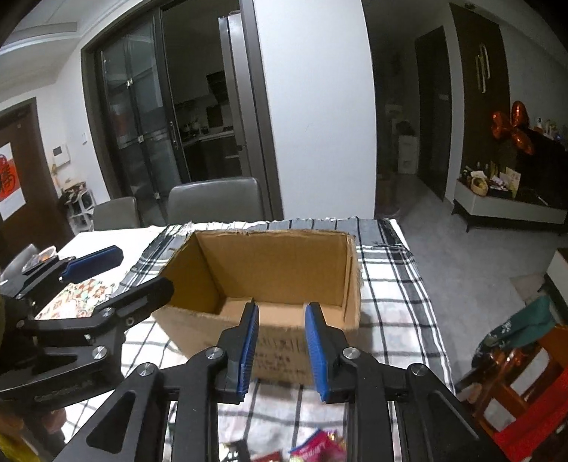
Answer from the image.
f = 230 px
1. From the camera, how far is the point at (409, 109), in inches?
105.2 in.
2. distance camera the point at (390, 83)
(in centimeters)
268.3 cm.
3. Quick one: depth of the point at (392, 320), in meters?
0.323 m.
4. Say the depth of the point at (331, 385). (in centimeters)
6.2 cm.
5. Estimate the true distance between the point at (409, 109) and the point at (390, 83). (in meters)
0.492 m.
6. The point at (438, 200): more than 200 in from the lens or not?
No.
